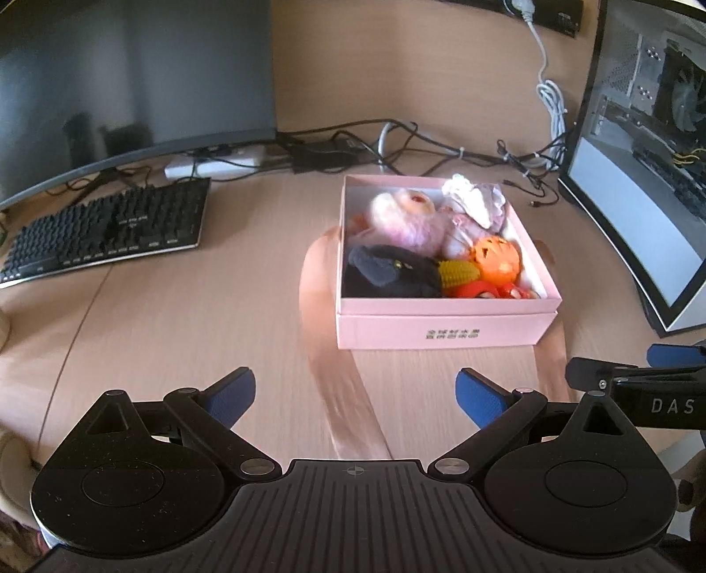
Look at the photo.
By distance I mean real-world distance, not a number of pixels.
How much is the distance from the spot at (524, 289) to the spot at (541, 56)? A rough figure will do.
45 centimetres
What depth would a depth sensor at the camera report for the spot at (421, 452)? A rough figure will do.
23 centimetres
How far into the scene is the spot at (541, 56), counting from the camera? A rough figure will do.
40 centimetres
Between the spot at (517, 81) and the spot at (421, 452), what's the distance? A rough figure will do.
59 centimetres
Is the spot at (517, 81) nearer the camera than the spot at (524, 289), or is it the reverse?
the spot at (524, 289)
